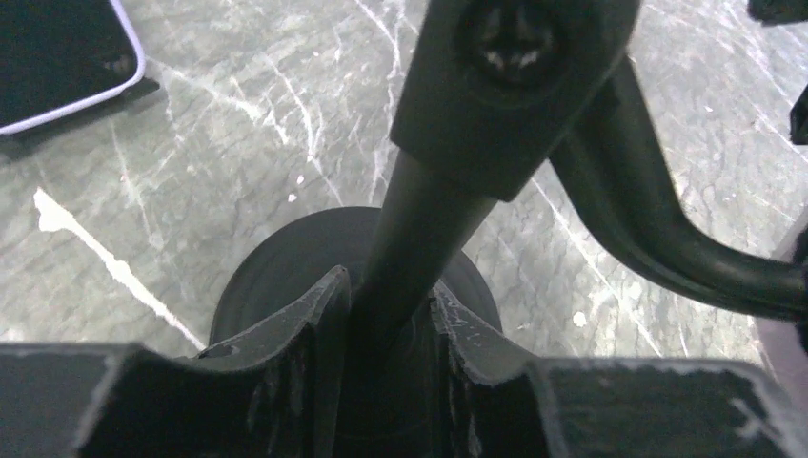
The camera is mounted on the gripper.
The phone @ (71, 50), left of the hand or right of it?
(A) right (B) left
B

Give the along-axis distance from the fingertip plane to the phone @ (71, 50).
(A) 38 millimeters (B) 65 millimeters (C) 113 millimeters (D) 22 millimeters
B

